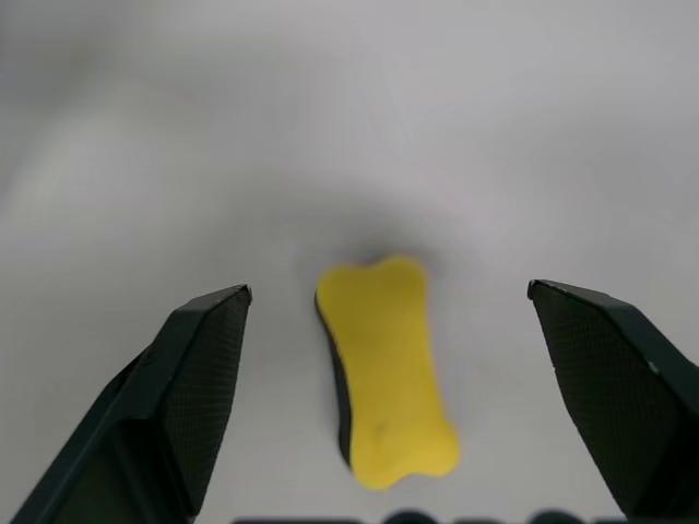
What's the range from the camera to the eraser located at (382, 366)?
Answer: about 14.3 cm
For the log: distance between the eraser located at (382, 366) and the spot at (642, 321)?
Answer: about 8.4 cm
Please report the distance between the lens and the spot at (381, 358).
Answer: about 14.3 cm
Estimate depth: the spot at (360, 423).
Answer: about 14.1 cm
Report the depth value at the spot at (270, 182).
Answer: about 15.5 cm
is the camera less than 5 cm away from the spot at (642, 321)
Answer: no
